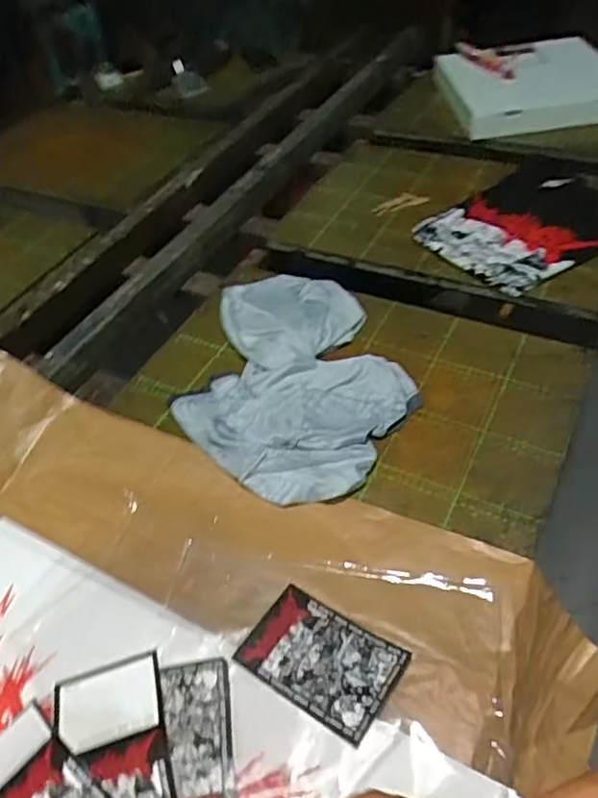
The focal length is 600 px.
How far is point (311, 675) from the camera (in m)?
0.58
